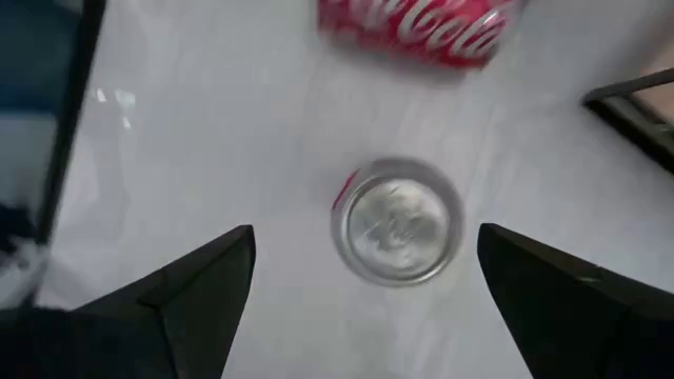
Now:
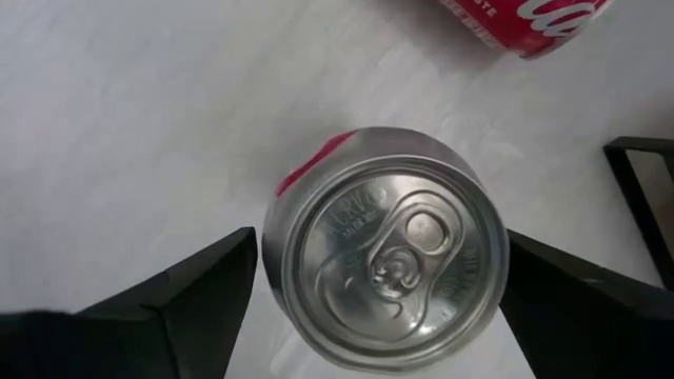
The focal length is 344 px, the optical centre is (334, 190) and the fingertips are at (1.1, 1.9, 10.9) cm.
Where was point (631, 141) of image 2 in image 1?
[602, 90]
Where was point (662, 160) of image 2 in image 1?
[627, 99]
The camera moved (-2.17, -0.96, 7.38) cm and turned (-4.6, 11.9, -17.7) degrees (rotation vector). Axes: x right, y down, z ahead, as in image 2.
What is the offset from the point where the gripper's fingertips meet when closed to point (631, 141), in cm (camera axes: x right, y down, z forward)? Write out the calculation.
Same point in image 1: (602, 90)
Lens distortion: small
With the camera's turn undone = (602, 90) rotated by (4.6, -11.9, 17.7) degrees = (524, 142)
Parallax in x = 524 - 631 = -107 px
Pixels from centre = 524 - 334 = 190 px
Depth = (focal length · move right - pixels from centre · move ahead) / parallax = (344 · (-2.17) - 190 · 7.38) / (-107) = (-746.48 - 1402.2) / (-107) = -2148.68 / (-107) = 20.1 cm
Right of the camera ≈ 17.6 cm
Down from the camera ≈ -2.9 cm
From the fingertips = (right, down, depth) - fingertips = (17.6, -2.9, 20.1) - (1.1, 1.9, 10.9) = (16.5, -4.8, 9.2) cm
Between the fingers? no
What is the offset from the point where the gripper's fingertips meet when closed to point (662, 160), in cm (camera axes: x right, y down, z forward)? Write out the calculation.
Same point in image 1: (627, 99)
Lens distortion: small
With the camera's turn undone = (627, 99) rotated by (4.6, -11.9, 17.7) degrees = (540, 157)
Parallax in x = 540 - 662 = -122 px
Pixels from centre = 540 - 334 = 206 px
Depth = (focal length · move right - pixels from centre · move ahead) / parallax = (344 · (-2.17) - 206 · 7.38) / (-122) = (-746.48 - 1520.28) / (-122) = -2266.76 / (-122) = 18.6 cm
Right of the camera ≈ 18.0 cm
Down from the camera ≈ -1.7 cm
From the fingertips = (right, down, depth) - fingertips = (18.0, -1.7, 18.6) - (1.1, 1.9, 10.9) = (16.9, -3.6, 7.7) cm
Between the fingers? no
